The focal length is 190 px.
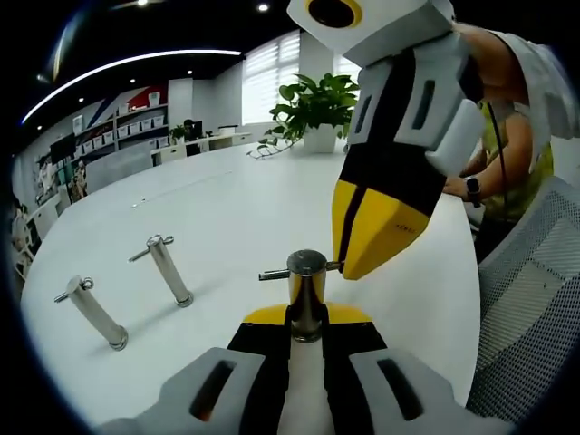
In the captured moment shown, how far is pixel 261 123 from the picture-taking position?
331.9 centimetres

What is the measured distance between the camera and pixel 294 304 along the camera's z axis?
0.094 meters

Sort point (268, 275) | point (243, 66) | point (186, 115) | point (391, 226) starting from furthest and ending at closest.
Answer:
point (186, 115)
point (243, 66)
point (268, 275)
point (391, 226)

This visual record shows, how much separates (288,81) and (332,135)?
2786 millimetres

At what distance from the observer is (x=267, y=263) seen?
0.180m

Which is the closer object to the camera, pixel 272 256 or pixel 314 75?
pixel 272 256

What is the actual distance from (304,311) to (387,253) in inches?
2.05

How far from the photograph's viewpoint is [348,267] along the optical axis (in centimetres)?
8.6

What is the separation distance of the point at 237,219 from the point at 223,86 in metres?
5.265

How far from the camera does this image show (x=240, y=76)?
3.226 metres

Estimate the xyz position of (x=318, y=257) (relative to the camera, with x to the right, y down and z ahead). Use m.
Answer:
(0.007, 0.018, 0.090)

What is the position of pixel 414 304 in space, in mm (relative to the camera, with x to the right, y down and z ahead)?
(93, 70, 130)

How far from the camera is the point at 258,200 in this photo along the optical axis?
315 millimetres

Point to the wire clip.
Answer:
(275, 273)

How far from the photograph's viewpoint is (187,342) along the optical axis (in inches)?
3.80

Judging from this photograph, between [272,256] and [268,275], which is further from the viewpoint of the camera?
[272,256]

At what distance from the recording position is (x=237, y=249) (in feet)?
0.645

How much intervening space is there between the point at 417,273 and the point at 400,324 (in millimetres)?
68
